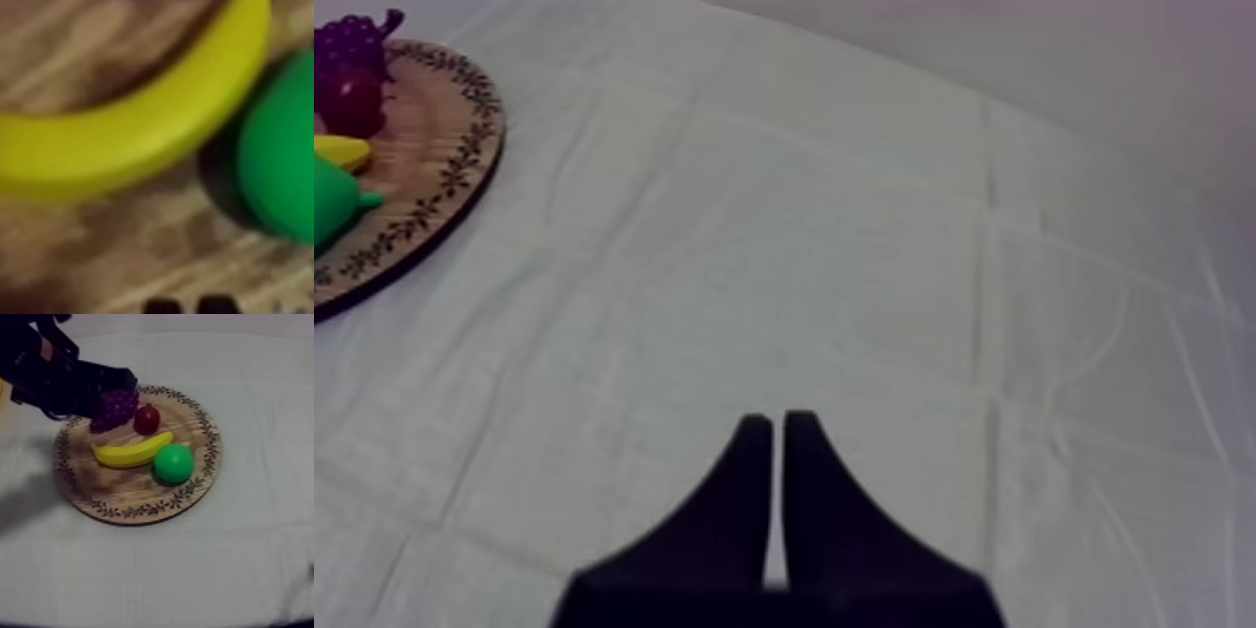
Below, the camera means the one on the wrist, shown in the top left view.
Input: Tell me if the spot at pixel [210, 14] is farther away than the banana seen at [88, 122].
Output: Yes
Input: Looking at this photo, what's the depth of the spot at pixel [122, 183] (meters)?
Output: 0.292 m
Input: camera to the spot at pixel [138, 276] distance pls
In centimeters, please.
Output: 32.2 cm
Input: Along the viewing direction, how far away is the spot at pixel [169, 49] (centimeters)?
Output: 32.9 cm
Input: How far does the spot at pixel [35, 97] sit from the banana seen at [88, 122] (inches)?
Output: 1.6 in
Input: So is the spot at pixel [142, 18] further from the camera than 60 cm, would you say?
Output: No
